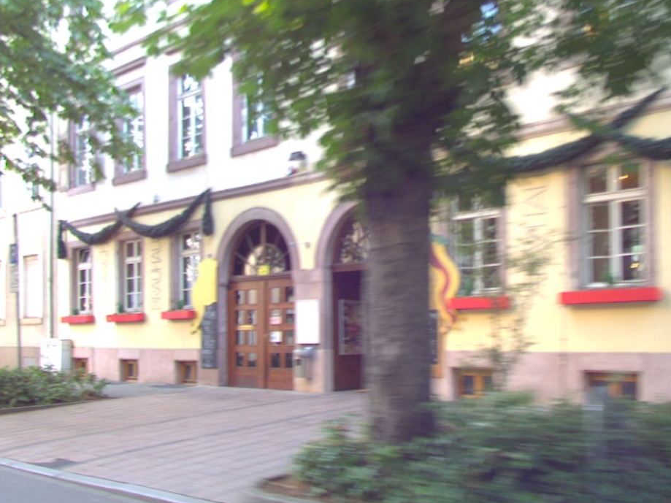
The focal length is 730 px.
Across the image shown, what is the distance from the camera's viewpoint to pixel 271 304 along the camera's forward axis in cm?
1584

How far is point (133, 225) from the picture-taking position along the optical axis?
61.2ft

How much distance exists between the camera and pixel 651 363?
10033 millimetres

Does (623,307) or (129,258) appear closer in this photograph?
(623,307)

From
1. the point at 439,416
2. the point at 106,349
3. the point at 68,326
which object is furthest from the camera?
the point at 68,326

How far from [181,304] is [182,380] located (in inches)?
73.0

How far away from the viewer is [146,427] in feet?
36.0

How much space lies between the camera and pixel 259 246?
59.7ft

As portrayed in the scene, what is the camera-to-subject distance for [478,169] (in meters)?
6.25

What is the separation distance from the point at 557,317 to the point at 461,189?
6.16 metres

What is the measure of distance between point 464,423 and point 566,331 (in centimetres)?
633

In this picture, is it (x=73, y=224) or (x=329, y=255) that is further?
(x=73, y=224)

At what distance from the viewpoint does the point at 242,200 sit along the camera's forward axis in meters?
16.4

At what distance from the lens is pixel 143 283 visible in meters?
18.7

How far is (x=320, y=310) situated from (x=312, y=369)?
3.82 ft

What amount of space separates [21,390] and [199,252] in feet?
17.1

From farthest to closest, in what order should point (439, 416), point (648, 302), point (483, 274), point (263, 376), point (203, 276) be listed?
1. point (203, 276)
2. point (263, 376)
3. point (648, 302)
4. point (483, 274)
5. point (439, 416)

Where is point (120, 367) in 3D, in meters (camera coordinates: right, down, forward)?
(-5.65, 2.98, 19.28)

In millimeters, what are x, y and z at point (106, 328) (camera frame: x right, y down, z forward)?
(-6141, 2023, 19778)

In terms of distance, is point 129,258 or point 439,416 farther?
point 129,258

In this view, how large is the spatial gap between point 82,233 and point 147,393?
6699mm

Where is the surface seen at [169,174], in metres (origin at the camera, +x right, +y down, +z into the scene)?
(-4.05, -1.79, 18.25)

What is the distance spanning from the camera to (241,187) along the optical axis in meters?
16.4
